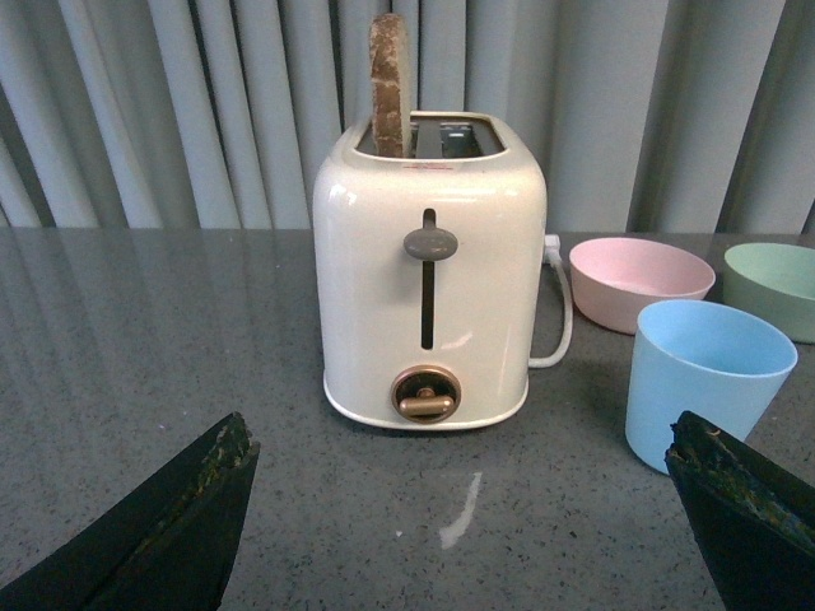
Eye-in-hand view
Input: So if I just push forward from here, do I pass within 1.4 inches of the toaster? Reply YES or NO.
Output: YES
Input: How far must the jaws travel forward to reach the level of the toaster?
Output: 5.2 inches ahead.
